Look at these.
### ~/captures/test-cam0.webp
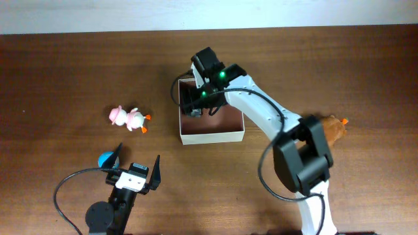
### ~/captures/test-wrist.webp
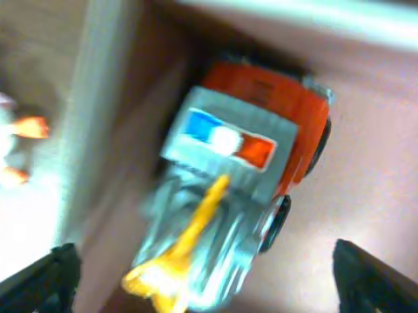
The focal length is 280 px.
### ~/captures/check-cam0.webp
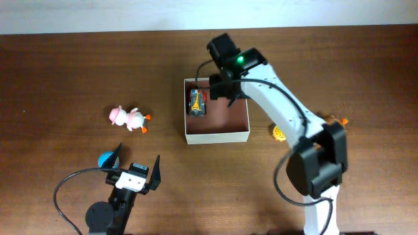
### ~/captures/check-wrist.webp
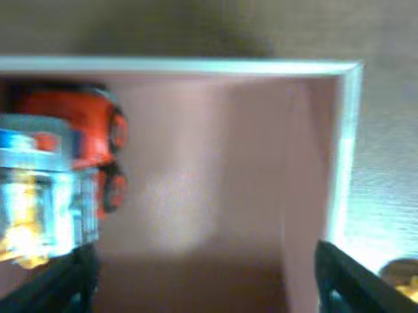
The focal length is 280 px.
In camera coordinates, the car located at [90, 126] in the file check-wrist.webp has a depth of 175 mm.
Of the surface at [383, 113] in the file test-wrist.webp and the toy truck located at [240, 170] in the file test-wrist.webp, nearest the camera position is the toy truck located at [240, 170] in the file test-wrist.webp.
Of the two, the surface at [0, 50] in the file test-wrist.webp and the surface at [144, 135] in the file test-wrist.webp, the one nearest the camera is the surface at [144, 135] in the file test-wrist.webp.
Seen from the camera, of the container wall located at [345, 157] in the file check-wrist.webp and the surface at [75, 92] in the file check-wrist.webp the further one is the container wall located at [345, 157] in the file check-wrist.webp.
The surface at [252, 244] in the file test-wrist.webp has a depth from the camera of 106 mm.
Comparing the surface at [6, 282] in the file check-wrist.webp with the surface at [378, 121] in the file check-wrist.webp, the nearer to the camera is the surface at [6, 282] in the file check-wrist.webp.
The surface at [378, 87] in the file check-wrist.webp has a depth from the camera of 209 mm.
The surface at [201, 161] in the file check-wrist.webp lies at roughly 217 mm from the camera.
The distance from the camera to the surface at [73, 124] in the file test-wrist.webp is 201 mm.
